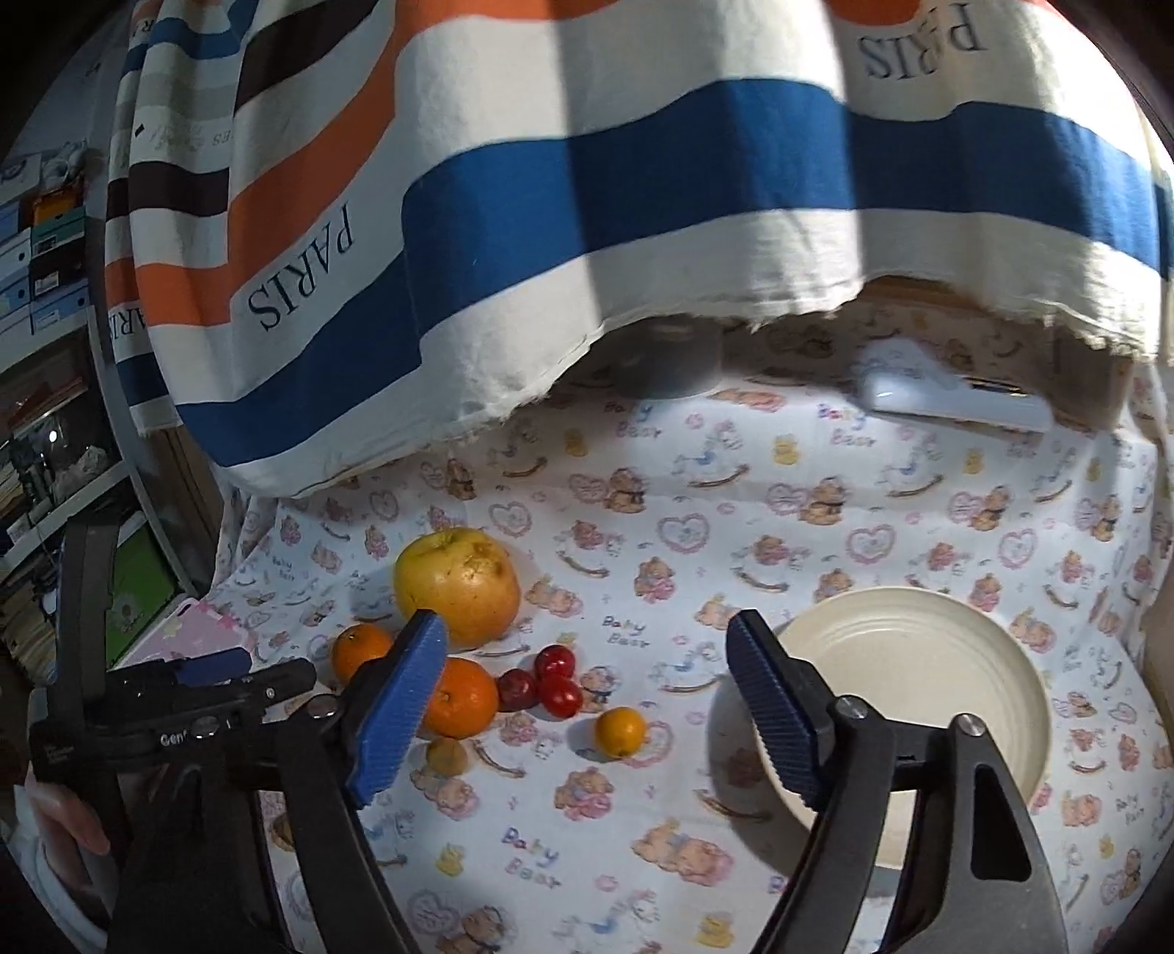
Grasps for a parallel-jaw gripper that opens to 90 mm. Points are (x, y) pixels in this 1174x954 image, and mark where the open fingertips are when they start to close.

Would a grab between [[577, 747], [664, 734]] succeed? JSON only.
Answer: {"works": true}

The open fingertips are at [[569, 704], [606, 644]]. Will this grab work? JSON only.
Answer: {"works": false, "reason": "misses"}

